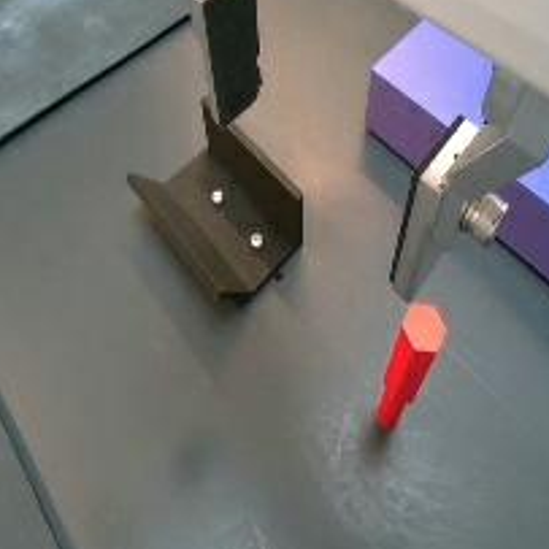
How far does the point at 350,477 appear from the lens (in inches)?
11.00

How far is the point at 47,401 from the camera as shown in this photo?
12.22 inches

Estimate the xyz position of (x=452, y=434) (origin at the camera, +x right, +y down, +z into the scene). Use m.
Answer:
(0.124, 0.083, 0.287)

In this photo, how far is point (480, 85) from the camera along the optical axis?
35.1cm

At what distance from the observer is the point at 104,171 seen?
401mm

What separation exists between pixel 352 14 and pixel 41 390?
430mm

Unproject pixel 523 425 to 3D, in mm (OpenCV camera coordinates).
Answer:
(174, 79, 286)

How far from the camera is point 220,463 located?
287mm

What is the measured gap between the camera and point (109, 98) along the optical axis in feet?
1.452

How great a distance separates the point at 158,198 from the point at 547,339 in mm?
316

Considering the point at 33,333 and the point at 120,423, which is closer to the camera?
the point at 120,423

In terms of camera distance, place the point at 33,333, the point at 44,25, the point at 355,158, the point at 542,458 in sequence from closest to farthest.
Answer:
the point at 542,458 → the point at 33,333 → the point at 355,158 → the point at 44,25

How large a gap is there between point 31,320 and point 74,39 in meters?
0.233

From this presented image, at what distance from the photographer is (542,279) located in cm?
33.2

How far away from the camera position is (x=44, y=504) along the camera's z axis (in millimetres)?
283

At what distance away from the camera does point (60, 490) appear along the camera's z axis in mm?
285

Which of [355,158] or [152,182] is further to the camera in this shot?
[355,158]

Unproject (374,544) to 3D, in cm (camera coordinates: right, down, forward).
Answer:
(6.3, 12.7, 26.2)

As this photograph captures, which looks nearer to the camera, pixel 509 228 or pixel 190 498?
pixel 190 498

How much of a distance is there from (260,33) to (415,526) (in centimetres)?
40.3

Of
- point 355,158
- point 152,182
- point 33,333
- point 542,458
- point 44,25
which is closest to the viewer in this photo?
point 542,458

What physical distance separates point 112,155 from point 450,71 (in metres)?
0.317

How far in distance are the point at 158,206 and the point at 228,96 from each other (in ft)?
0.591
